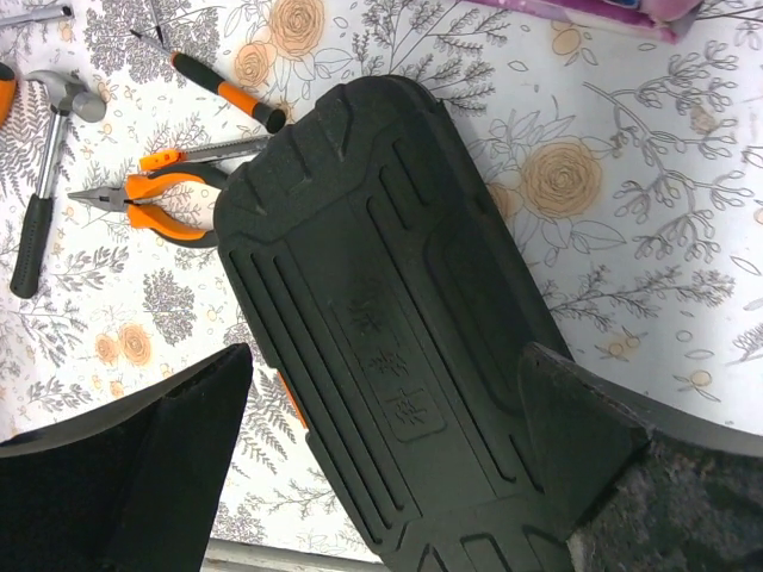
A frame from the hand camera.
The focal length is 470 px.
The axial distance from the jaws to the case at <394, 322> is 1.8 inches.
